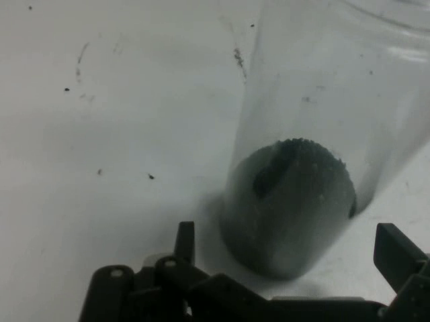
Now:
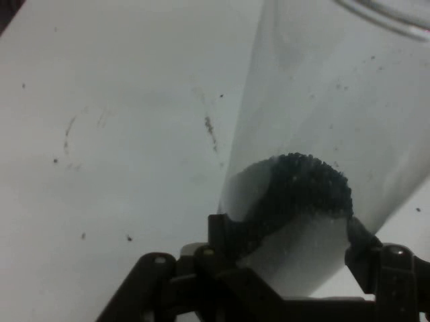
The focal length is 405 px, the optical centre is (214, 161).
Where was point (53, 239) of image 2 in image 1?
[65, 175]
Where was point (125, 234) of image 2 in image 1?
[145, 172]
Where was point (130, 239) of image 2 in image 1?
[152, 178]
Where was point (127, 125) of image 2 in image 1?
[147, 54]
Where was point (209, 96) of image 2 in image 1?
[239, 26]
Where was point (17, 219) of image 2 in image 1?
[25, 152]
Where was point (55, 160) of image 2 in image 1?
[66, 89]
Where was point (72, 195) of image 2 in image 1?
[86, 128]
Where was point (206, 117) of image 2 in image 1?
[235, 49]
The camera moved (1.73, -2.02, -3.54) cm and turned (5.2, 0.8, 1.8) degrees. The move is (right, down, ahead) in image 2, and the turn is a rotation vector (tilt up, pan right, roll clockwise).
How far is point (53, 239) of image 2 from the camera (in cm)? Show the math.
In image 1: (65, 175)
Lens distortion: small
Without the rotation = (65, 175) rotated by (-5.2, -0.8, -1.8) degrees = (58, 217)
Disparity in y = 217 - 239 = -22 px
Pixels from centre = 217 - 161 = 56 px
Depth = (focal length * move down - pixels from centre * move ahead) / disparity = (405 * (-2.02) - 56 * (-3.54)) / (-22) = (-818.1 - (-198.24)) / (-22) = -619.86 / (-22) = 28.2 cm
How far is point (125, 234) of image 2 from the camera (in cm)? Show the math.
In image 1: (145, 172)
Lens distortion: small
Without the rotation = (145, 172) rotated by (-5.2, -0.8, -1.8) degrees = (140, 211)
Disparity in y = 211 - 234 = -23 px
Pixels from centre = 211 - 161 = 50 px
Depth = (focal length * move down - pixels from centre * move ahead) / disparity = (405 * (-2.02) - 50 * (-3.54)) / (-23) = (-818.1 - (-177)) / (-23) = -641.1 / (-23) = 27.9 cm
